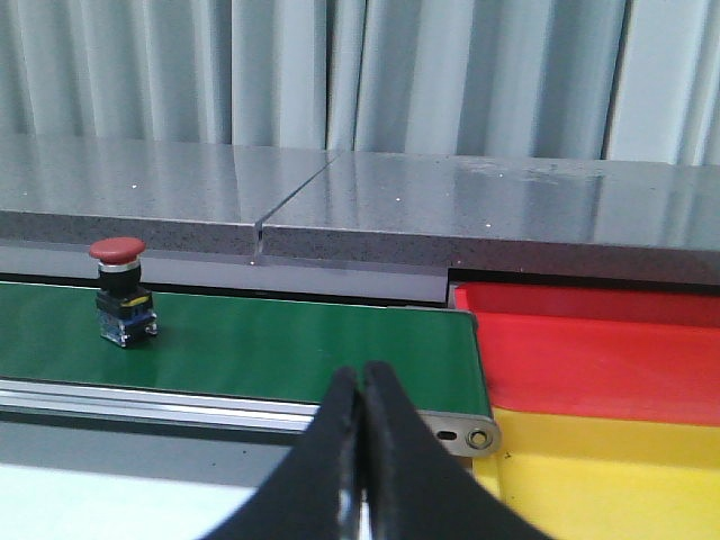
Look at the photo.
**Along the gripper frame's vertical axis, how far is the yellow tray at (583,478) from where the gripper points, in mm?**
The gripper should go 207 mm down.

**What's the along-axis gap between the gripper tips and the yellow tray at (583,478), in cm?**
21.0 cm or so.

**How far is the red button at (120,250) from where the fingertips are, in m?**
0.336 m, roughly.

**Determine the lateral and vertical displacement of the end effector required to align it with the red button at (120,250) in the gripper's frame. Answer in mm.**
It's 175 mm to the left and 66 mm down.

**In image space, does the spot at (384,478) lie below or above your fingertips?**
The spot at (384,478) appears below the fingertips in the picture.

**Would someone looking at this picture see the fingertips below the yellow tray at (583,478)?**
No.

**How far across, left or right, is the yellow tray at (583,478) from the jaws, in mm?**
My estimate is 151 mm to the right.

